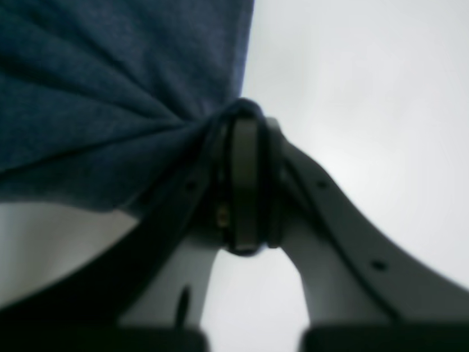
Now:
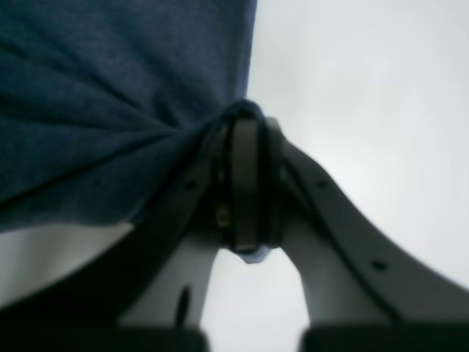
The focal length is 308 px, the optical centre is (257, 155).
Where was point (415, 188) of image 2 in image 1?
[423, 166]
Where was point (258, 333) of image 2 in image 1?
[255, 312]
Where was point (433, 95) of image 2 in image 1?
[446, 66]
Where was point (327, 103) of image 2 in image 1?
[333, 71]
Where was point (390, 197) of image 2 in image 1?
[397, 174]
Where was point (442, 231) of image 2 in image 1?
[449, 212]
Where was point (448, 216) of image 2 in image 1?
[456, 196]
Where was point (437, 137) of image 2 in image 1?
[449, 112]
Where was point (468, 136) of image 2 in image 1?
out of view
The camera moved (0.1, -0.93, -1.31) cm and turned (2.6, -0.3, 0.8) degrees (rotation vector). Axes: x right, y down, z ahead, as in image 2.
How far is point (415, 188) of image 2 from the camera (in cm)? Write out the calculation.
Same point in image 1: (423, 166)
Lens distortion: small
With the camera's turn undone = (423, 166) rotated by (-2.6, 0.3, -0.8) degrees = (426, 178)
Shift in x = 426 - 415 = 11 px
Pixels from centre = 426 - 257 = 169 px
Depth = (focal length × move right - pixels from centre × move ahead) / shift = (308 × 0.1 - 169 × (-1.31)) / 11 = (30.8 - (-221.39)) / 11 = 252.19 / 11 = 22.9 cm
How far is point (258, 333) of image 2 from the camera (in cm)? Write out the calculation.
Same point in image 1: (255, 312)
Lens distortion: small
With the camera's turn undone = (255, 312) rotated by (-2.6, 0.3, -0.8) degrees = (259, 330)
Shift in y = 330 - 333 = -3 px, too small to triangulate
Depth by eye ≈ 20.5 cm
